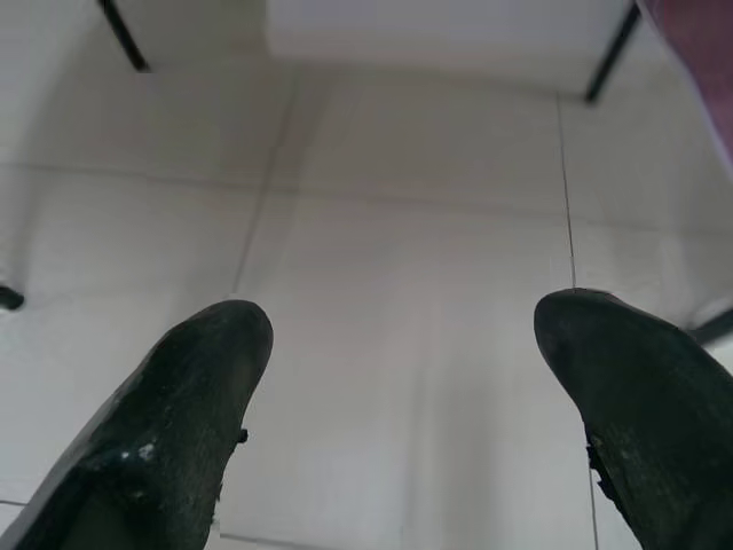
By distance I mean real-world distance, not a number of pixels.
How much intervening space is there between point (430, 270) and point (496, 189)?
19.7 cm

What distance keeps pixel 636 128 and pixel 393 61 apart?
0.484m

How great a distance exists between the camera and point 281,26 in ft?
3.057

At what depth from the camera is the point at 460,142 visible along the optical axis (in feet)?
2.923

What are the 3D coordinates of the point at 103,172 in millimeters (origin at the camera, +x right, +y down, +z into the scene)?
(-520, -184, 915)

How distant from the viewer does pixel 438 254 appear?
2.726ft

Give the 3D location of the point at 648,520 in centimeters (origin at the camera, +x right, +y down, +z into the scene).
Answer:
(4.1, 3.7, 6.7)

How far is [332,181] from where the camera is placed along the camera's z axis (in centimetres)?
85.9

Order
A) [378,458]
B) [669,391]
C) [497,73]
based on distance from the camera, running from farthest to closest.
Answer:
[497,73] → [378,458] → [669,391]

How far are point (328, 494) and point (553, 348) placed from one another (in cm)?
61.2

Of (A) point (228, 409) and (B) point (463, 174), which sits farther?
(B) point (463, 174)

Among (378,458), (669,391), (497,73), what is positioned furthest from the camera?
(497,73)

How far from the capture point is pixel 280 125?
0.925 metres

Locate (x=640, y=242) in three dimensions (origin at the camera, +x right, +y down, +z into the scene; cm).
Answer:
(47.6, -4.1, 80.9)

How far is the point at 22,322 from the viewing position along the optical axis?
30.87 inches

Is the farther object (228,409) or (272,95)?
(272,95)

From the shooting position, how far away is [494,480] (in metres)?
0.630

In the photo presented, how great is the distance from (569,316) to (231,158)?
34.70 inches

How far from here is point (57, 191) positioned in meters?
0.899

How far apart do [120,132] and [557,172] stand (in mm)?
848

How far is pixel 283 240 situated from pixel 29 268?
1.486 feet

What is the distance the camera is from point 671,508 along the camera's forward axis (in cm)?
6.2

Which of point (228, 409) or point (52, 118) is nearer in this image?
point (228, 409)
